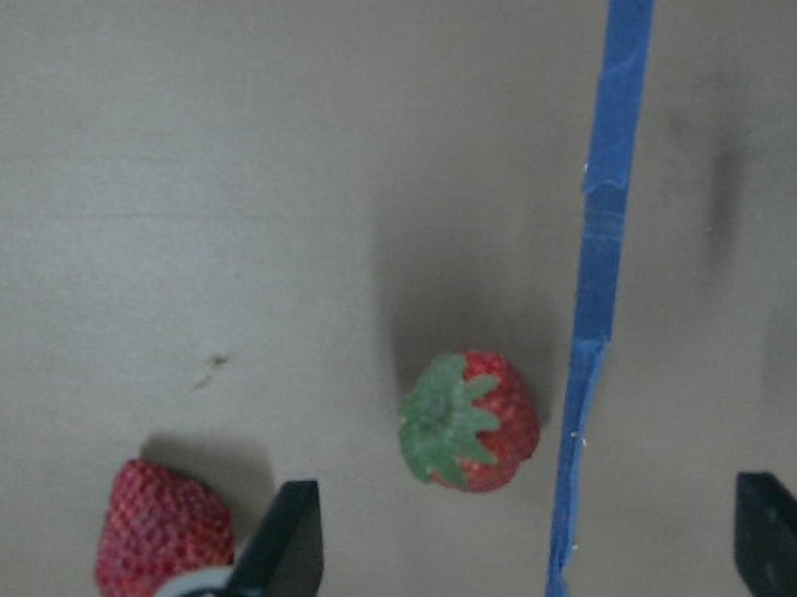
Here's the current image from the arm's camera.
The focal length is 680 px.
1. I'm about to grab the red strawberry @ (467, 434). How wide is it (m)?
Approximately 0.03 meters.
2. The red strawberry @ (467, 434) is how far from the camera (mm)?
That's 146 millimeters.
